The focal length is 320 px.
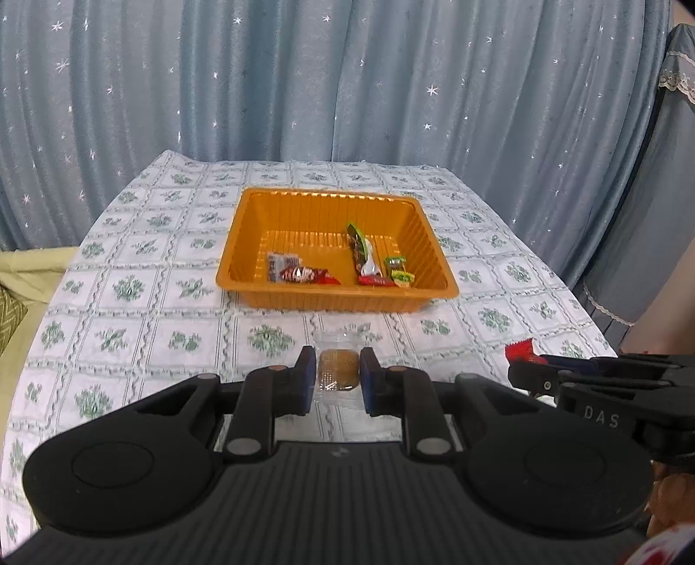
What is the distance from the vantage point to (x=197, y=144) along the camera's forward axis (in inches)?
28.77

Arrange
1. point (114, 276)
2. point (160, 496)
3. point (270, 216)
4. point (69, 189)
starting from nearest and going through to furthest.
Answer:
point (160, 496)
point (114, 276)
point (270, 216)
point (69, 189)

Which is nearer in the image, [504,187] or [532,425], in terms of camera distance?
[532,425]

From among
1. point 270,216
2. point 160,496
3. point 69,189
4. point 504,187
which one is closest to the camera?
point 160,496

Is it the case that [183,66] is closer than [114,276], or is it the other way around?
[114,276]

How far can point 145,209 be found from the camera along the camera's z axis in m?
0.526

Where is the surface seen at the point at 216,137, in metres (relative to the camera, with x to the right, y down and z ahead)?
(-0.310, -0.350, 0.728)

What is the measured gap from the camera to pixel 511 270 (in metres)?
0.502

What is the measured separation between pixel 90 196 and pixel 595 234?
1.865 meters

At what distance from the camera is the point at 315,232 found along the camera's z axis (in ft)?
1.675

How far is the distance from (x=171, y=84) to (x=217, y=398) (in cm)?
79.3

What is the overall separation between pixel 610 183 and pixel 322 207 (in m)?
1.281

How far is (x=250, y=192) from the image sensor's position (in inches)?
18.27

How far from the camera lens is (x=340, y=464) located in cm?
5.5

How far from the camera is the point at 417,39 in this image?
644mm

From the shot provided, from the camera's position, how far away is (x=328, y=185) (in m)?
0.669

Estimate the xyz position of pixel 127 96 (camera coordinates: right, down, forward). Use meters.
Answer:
(-0.522, -0.442, 0.582)

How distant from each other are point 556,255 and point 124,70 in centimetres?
170.2

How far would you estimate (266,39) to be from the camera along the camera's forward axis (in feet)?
2.051

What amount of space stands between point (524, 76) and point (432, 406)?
1.066 m

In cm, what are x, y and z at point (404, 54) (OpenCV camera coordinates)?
(16.8, -56.7, 68.3)

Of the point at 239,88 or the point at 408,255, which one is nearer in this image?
the point at 408,255

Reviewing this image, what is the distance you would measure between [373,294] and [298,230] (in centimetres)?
21.0
